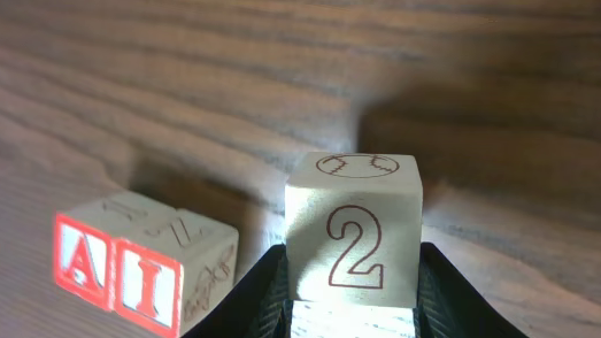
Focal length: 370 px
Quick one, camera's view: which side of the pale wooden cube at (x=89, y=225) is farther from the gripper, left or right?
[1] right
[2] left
2
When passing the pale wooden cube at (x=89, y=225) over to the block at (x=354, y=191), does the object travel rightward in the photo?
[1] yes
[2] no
1
